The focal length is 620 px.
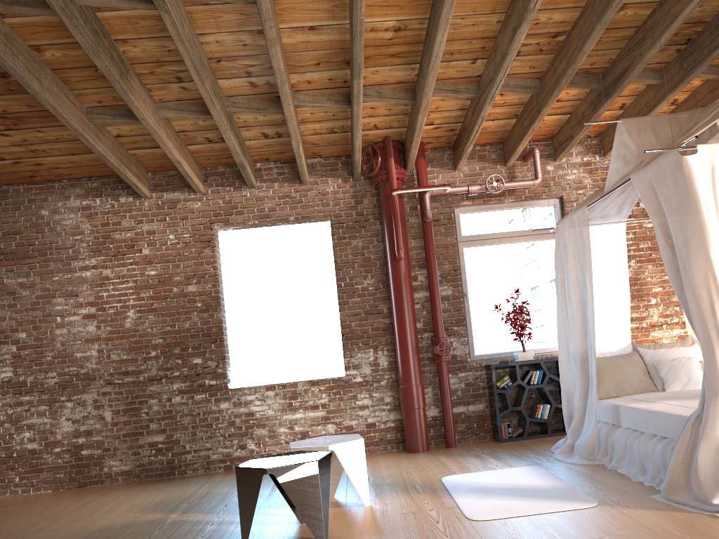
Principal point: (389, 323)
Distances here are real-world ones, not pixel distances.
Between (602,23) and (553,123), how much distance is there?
240 centimetres

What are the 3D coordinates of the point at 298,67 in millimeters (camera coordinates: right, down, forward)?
(-753, -2082, 5035)

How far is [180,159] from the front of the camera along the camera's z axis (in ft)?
19.6

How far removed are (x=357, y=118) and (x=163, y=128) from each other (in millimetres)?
1726

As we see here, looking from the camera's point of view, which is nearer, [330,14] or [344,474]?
[330,14]

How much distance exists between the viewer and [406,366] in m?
6.64

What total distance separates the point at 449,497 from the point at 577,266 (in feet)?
7.53

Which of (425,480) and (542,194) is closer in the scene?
(425,480)

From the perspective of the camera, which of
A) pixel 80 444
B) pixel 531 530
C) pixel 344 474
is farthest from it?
pixel 80 444

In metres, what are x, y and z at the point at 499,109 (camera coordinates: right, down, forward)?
(1.10, -2.16, 6.27)

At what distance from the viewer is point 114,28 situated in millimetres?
4271

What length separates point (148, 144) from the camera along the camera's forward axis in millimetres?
6164

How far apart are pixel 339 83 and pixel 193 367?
340cm

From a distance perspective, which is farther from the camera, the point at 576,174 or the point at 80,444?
the point at 576,174

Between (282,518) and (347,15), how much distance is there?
3605 millimetres

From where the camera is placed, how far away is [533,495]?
422cm

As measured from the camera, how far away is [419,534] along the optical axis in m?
3.65

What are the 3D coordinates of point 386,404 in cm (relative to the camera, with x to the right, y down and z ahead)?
(-4, 91, 691)

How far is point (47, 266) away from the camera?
6771mm

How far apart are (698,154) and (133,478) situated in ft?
20.1

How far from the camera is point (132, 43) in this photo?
14.6ft

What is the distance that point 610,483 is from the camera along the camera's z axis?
436 cm

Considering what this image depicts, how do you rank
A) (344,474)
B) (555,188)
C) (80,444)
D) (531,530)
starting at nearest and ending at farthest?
(531,530), (344,474), (80,444), (555,188)
